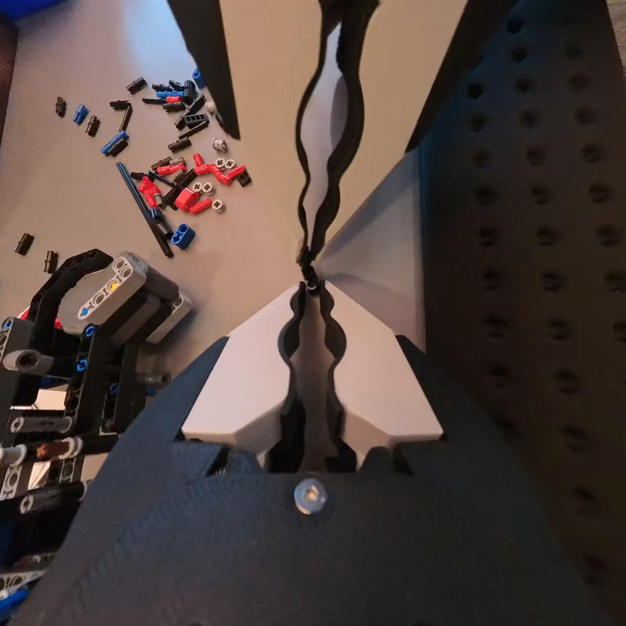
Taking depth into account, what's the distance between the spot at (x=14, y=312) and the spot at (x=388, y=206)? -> About 0.266 m.
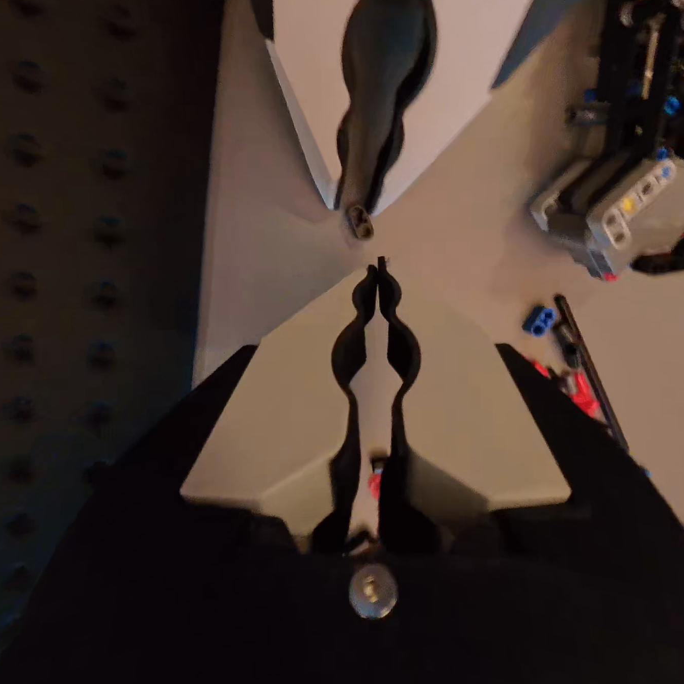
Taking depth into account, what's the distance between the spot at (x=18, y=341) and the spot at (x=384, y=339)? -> About 0.131 m.
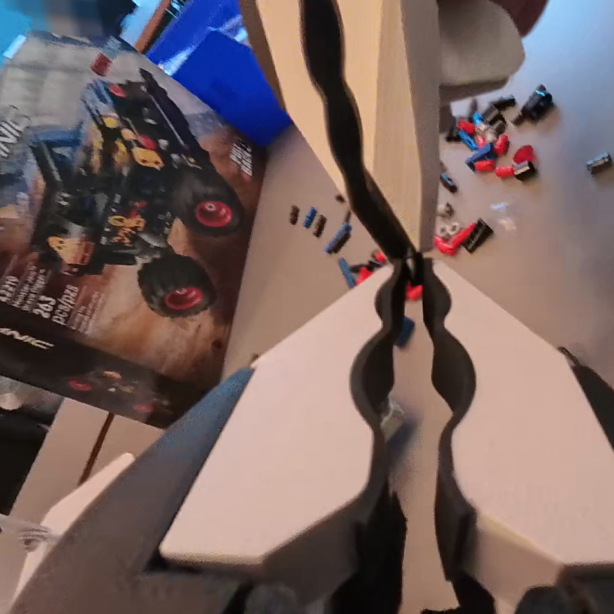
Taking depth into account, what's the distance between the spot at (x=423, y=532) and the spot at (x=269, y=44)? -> About 0.184 m.
